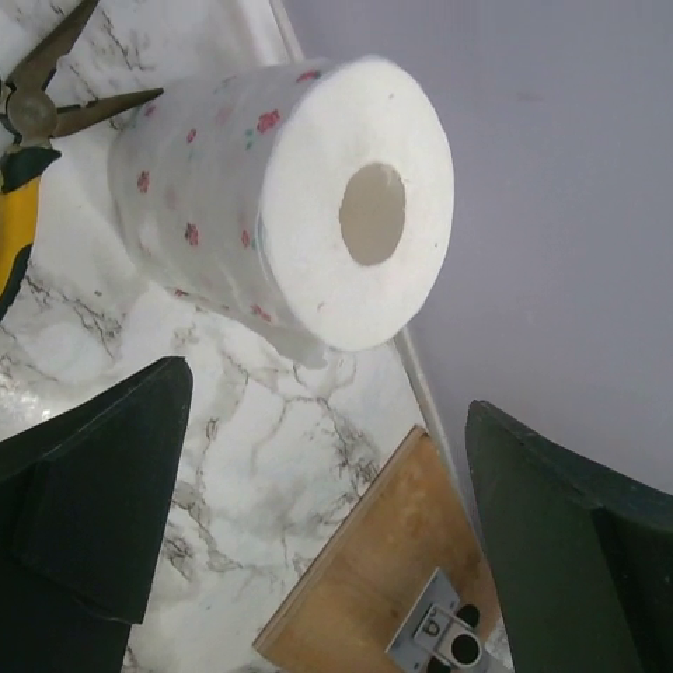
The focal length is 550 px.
Operator: Roughly where is the white paper towel roll relative to the camera, in mm? Use x right, y forward, z up for the axes and give x, y, z.
Robot: (-19, 176, 48)
